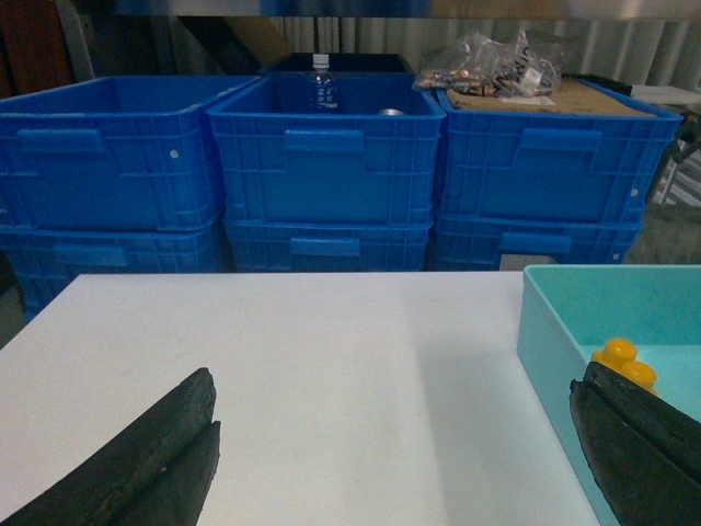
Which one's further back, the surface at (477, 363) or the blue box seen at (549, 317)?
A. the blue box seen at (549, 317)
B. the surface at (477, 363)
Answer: B
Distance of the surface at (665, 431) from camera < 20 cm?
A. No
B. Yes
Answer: B
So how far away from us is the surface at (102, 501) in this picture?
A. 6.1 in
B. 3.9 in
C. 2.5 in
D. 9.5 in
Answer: C
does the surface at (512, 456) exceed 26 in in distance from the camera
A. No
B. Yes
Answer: A
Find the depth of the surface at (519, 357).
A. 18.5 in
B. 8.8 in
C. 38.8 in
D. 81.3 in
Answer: A
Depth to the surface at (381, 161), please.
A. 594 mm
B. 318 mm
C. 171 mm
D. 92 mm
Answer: A
